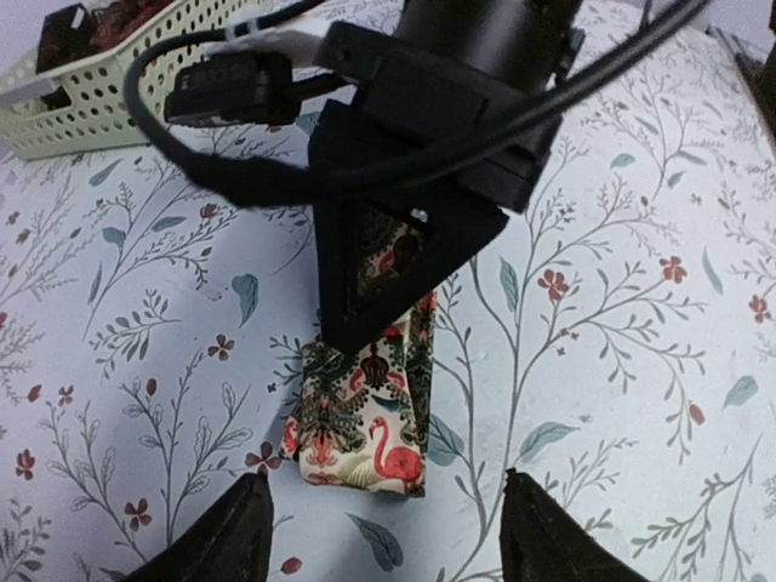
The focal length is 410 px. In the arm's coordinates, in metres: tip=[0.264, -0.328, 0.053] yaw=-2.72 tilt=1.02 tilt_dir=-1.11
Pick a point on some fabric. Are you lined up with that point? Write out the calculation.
Fabric: at (357, 427)
Where the gripper would land if lowered vertically: (394, 503)
Offset right in the image ~ -0.010 m
Offset up in the image ~ 0.023 m
Image right, in the arm's axes = (cos(yaw), sin(yaw)) = (cos(-2.72), sin(-2.72)) = (-0.912, -0.409)
Image up, in the arm's axes = (-sin(yaw), cos(yaw)) = (0.409, -0.912)
Move = offset right * image right + offset up * image up = -0.010 * (-0.912, -0.409) + 0.023 * (0.409, -0.912) = (0.019, -0.017) m
New position = tip + move = (0.264, -0.328) + (0.019, -0.017) = (0.283, -0.345) m
Length of the move = sqrt(0.019**2 + (-0.017)**2) = 0.025 m
Lined up (within 0.02 m)? 0.025 >= 0.02, so no
